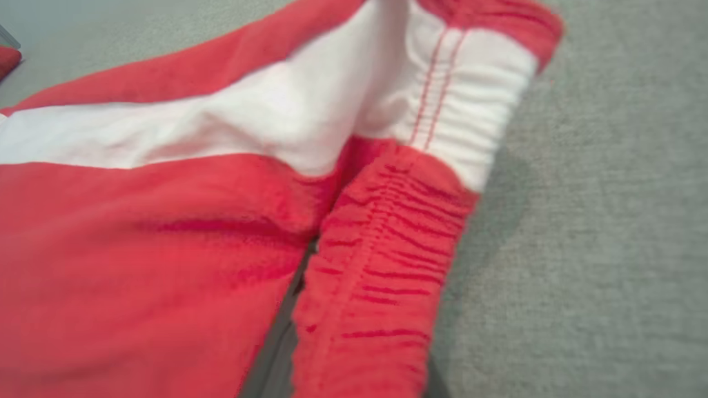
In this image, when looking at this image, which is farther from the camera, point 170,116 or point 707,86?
point 170,116

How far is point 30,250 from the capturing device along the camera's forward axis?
11.5cm

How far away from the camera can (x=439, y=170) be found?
7.1cm

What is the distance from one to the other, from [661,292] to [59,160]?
0.691ft

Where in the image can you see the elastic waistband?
(386, 245)

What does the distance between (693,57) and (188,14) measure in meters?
0.260

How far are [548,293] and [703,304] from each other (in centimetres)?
2.9

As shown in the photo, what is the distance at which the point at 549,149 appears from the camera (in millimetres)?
98

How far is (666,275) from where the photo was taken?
7.6 cm

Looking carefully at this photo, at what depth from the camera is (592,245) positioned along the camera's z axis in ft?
0.271

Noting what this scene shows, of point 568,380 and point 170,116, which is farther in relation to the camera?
point 170,116

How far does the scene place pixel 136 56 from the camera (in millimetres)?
210

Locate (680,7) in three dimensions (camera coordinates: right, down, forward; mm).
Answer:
(108, -64, 117)

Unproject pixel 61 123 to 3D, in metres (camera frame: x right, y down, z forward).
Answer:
(-0.135, -0.035, 0.148)

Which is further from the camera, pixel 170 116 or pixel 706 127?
pixel 170 116

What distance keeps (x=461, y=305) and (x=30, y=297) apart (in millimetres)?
141

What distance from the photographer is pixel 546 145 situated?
0.099 meters

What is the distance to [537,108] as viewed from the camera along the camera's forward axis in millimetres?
107
